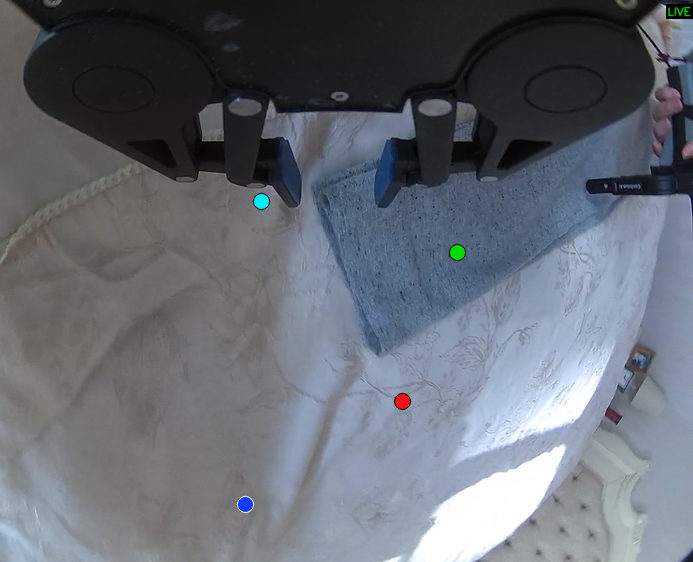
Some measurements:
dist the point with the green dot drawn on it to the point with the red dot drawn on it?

In the real scene, the point with the green dot drawn on it and the point with the red dot drawn on it are separated by 147 millimeters, point to point.

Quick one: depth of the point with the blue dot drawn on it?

The distance between the lens and the point with the blue dot drawn on it is 199 millimeters.

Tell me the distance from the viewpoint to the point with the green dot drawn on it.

From where the picture was taken, the point with the green dot drawn on it is about 235 millimeters away.

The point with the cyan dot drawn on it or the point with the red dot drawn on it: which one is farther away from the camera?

Of the point with the cyan dot drawn on it and the point with the red dot drawn on it, the more distant from the viewpoint is the point with the red dot drawn on it.

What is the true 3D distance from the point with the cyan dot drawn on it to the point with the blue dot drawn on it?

distance from the point with the cyan dot drawn on it to the point with the blue dot drawn on it is roughly 224 millimeters

